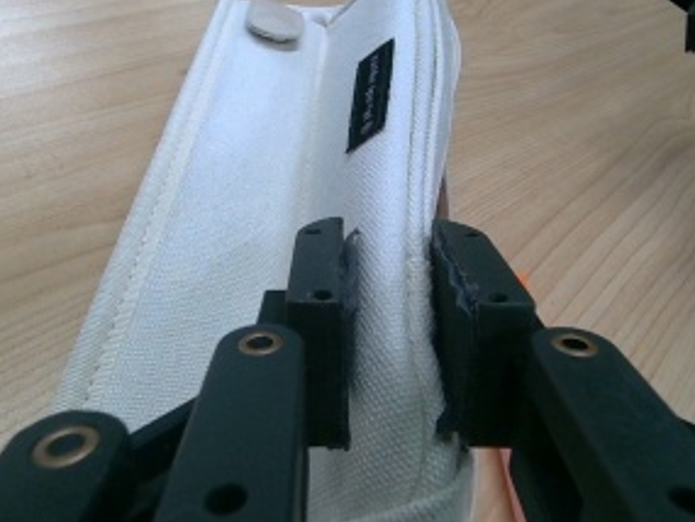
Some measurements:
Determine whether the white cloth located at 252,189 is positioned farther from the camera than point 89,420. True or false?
true
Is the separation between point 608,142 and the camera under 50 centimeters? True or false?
true
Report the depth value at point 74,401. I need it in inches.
5.5 inches
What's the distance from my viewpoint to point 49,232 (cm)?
17.4 centimeters
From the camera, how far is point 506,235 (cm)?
23.7 centimeters
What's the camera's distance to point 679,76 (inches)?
15.6 inches
